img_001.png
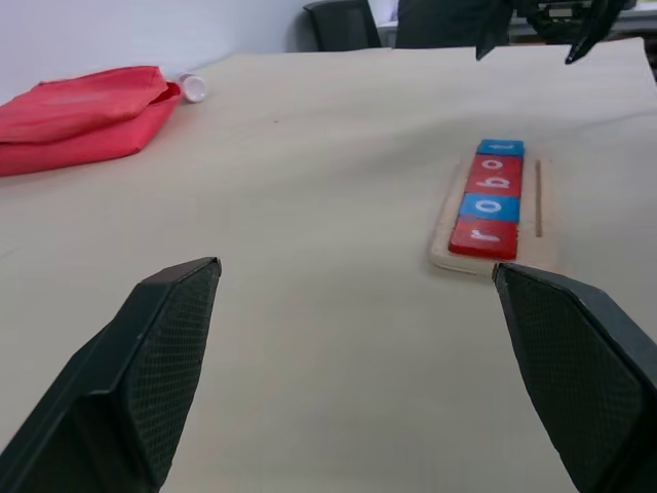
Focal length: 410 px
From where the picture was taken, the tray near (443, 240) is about 8.6in away.
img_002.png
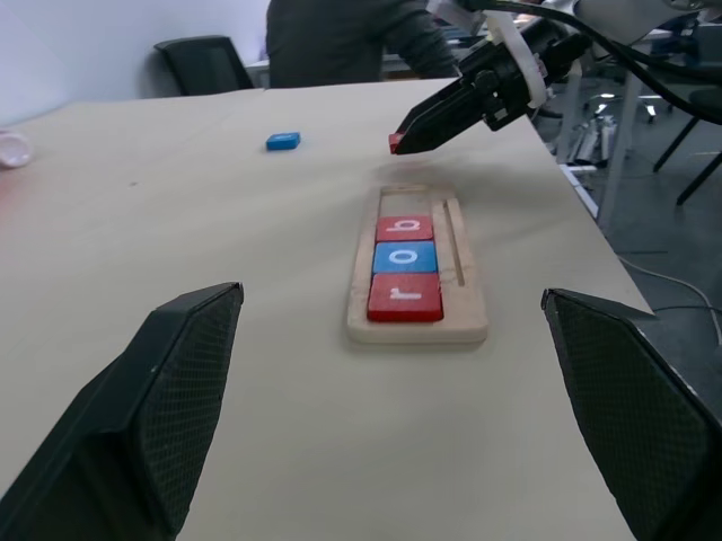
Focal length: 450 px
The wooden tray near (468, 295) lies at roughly 7.9in from the camera.
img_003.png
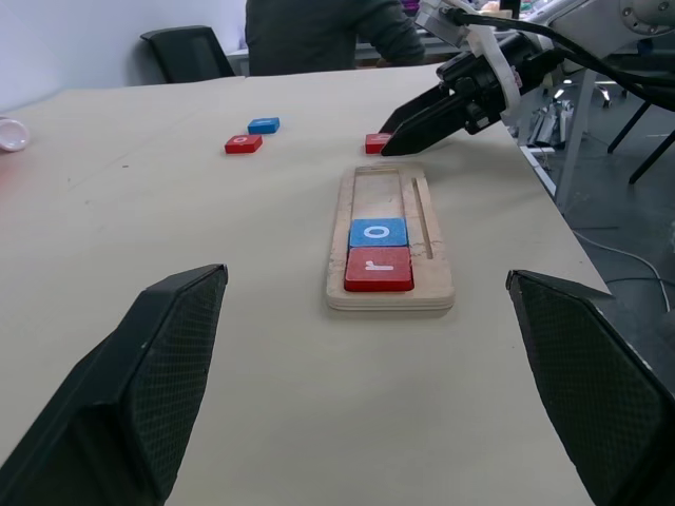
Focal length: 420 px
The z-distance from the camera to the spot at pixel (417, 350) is 6.7in.
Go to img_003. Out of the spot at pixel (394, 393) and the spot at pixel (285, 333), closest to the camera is the spot at pixel (394, 393).
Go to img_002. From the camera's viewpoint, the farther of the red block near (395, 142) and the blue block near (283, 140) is the blue block.
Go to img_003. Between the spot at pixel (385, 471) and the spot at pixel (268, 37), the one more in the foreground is the spot at pixel (385, 471).
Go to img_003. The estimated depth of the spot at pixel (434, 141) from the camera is 13.0in.
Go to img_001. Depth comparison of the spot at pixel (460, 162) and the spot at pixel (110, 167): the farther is the spot at pixel (110, 167).
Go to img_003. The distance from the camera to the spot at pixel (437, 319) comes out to 7.3in.
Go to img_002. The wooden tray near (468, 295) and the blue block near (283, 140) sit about 11.9in from each other.
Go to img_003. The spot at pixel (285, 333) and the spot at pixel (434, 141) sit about 8.5in from each other.
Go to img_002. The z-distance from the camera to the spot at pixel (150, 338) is 2.7in.
